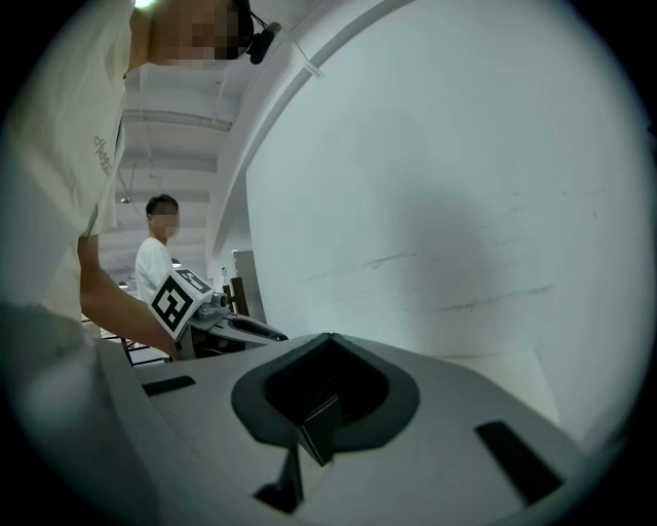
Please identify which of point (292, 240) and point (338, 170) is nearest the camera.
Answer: Point (338, 170)
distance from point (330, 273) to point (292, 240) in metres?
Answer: About 0.282m
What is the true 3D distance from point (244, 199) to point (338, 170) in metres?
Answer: About 1.589m
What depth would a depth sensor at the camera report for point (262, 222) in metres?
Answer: About 0.967m
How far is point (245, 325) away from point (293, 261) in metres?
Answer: About 0.520m
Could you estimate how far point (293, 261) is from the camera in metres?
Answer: About 0.738m
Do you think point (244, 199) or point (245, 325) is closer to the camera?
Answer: Point (245, 325)
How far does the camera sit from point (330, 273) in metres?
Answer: About 0.568m
